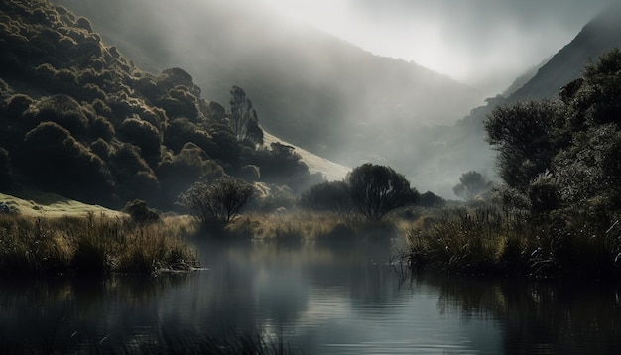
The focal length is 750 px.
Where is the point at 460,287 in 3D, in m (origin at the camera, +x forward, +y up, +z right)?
(24.30, -3.56, 4.88)

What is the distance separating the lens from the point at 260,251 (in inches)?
1870

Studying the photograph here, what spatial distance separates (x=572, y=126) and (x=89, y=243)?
924 inches

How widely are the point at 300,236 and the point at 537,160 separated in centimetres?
2155

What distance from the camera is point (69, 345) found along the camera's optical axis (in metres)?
13.8

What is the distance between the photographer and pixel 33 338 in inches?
577

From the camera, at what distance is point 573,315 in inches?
682

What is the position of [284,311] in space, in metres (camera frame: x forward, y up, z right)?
(19.42, -3.49, -0.68)

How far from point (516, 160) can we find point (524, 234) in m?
26.6

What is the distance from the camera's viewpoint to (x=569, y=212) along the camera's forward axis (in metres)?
27.7

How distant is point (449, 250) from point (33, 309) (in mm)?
16129

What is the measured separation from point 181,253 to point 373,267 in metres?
9.05

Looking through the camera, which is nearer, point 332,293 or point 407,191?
point 332,293

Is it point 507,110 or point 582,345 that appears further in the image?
point 507,110

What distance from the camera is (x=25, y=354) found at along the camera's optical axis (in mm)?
12094

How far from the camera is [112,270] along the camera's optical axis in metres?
27.2

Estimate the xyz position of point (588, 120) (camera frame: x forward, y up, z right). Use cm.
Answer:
(3247, 247, 1207)

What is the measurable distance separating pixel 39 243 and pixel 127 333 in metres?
13.2

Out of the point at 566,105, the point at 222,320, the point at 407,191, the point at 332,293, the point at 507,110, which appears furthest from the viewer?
the point at 407,191

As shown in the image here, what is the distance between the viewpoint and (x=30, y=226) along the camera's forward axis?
35.9 meters

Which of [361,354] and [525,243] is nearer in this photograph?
[361,354]

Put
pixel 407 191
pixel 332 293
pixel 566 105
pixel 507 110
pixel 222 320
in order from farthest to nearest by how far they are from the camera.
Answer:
pixel 407 191 > pixel 507 110 > pixel 566 105 > pixel 332 293 > pixel 222 320

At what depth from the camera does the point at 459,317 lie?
17.9 metres
